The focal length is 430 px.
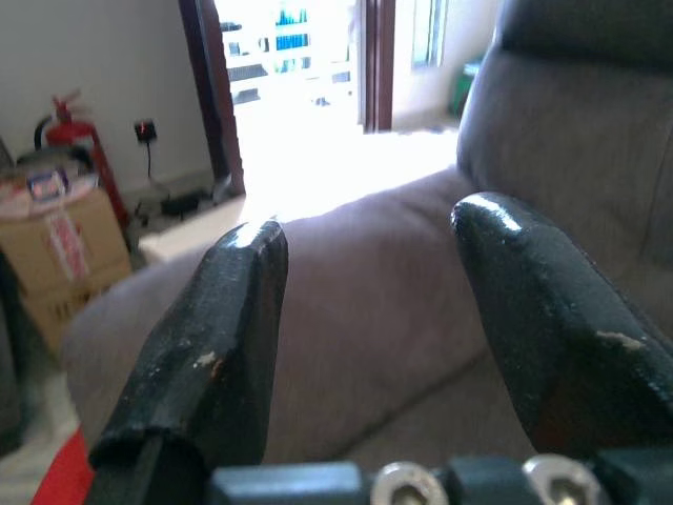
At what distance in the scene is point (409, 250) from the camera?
0.506 metres

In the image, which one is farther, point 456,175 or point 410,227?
point 456,175

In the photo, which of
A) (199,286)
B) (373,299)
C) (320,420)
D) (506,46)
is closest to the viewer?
(199,286)

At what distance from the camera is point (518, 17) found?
568mm

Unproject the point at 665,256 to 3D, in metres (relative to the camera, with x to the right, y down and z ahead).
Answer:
(0.360, 0.005, 0.461)

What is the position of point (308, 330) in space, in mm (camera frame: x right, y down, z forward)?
(-27, 78, 413)

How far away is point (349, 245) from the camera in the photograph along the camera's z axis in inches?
19.35

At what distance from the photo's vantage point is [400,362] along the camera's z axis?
0.447 metres

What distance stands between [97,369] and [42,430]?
0.772m

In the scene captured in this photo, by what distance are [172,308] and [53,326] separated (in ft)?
3.803

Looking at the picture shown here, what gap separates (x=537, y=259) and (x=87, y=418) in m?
0.403

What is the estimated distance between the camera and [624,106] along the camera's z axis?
0.481 m

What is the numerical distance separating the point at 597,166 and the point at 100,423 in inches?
22.62

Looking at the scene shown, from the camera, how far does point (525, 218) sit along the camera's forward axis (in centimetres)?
7.7

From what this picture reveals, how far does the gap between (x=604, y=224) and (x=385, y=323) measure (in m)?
0.287

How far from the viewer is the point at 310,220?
1.747 feet

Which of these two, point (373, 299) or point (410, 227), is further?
point (410, 227)

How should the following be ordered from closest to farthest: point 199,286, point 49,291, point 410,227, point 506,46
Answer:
point 199,286
point 410,227
point 506,46
point 49,291

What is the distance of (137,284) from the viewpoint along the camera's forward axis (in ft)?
1.419

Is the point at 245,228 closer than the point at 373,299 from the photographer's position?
Yes

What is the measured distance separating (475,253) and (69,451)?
1.591 ft

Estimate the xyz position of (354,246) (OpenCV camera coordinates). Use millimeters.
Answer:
(21, -5, 491)

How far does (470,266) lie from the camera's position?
9.7 cm
